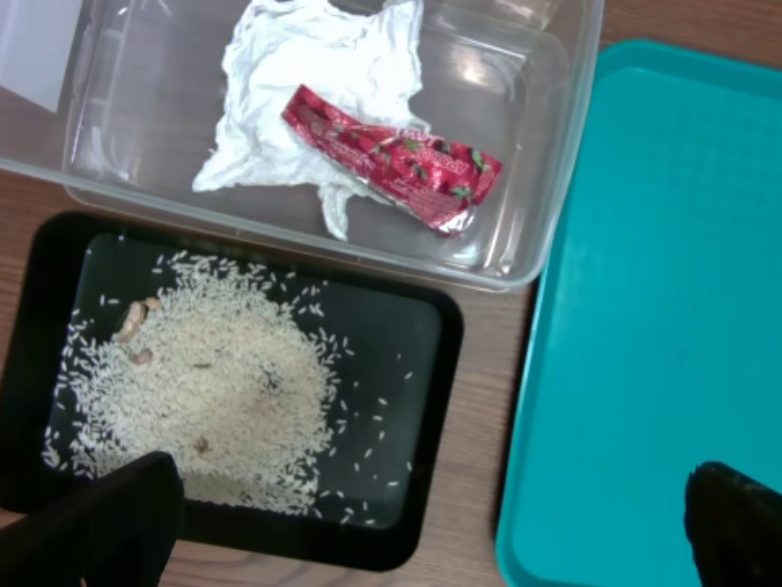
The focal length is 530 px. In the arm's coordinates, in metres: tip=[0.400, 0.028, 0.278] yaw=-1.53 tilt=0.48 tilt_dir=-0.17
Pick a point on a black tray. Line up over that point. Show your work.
Black tray: pixel (399, 320)
Where the gripper would land: (393, 347)
Gap right in the image ≈ 0.004 m
Gap up in the image ≈ 0.020 m
Image right, in the arm's axes = (cos(yaw), sin(yaw)) = (cos(-1.53), sin(-1.53)) = (0.041, -0.999)
Image up, in the arm's axes = (-sin(yaw), cos(yaw)) = (0.999, 0.041)
Move = gap right × image right + gap up × image up = 0.004 × (0.041, -0.999) + 0.020 × (0.999, 0.041) = (0.020, -0.003) m
New position = tip + move = (0.400, 0.028) + (0.020, -0.003) = (0.420, 0.025) m
Distance to move = √(0.020² + (-0.003)²) = 0.02022 m
Lined up before the move (within 0.02 m)? 0.02022 ≥ 0.02, so no
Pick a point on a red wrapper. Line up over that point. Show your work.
Red wrapper: pixel (437, 176)
Where the gripper would land: (393, 347)
Gap right in the image ≈ 0.026 m
Gap up in the image ≈ 0.113 m
Image right, in the arm's axes = (cos(yaw), sin(yaw)) = (cos(-1.53), sin(-1.53)) = (0.041, -0.999)
Image up, in the arm's axes = (-sin(yaw), cos(yaw)) = (0.999, 0.041)
Move = gap right × image right + gap up × image up = 0.026 × (0.041, -0.999) + 0.113 × (0.999, 0.041) = (0.114, -0.021) m
New position = tip + move = (0.400, 0.028) + (0.114, -0.021) = (0.514, 0.007) m
Distance to move = √(0.114² + (-0.021)²) = 0.116 m
Lined up before the move (within 0.02 m)? 0.116 ≥ 0.02, so no
